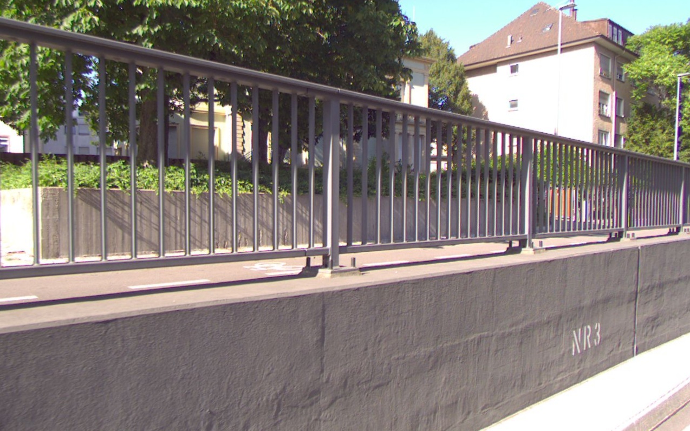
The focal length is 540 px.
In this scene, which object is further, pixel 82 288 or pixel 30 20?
pixel 82 288

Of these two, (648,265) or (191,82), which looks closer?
(191,82)

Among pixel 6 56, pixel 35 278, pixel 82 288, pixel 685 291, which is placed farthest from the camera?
pixel 685 291

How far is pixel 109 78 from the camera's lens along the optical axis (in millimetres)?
2091

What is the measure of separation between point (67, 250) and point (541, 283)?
596 cm

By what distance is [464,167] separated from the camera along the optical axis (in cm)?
401

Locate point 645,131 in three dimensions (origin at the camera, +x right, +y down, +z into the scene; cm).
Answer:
(2262, -612, 4368)

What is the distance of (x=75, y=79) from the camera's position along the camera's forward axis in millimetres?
2011

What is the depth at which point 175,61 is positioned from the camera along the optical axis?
7.50 feet

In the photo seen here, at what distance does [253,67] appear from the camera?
2.59 m

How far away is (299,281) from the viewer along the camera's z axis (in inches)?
255

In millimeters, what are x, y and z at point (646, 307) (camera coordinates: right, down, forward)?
(3047, 913, 5856)

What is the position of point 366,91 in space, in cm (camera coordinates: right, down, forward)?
(12, -69, 316)

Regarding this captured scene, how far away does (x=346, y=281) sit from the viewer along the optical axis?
21.9 ft

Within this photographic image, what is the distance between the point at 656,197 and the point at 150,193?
6898 mm

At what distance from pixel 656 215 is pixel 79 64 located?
24.1ft

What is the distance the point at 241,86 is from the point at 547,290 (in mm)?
2894

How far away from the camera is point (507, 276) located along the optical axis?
3.79 metres

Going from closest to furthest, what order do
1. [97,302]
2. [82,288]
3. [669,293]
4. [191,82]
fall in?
[191,82] → [97,302] → [82,288] → [669,293]

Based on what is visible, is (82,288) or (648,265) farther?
(648,265)

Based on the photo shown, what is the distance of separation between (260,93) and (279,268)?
5.11 m

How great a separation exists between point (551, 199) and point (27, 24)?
175 inches

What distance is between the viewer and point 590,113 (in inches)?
1642
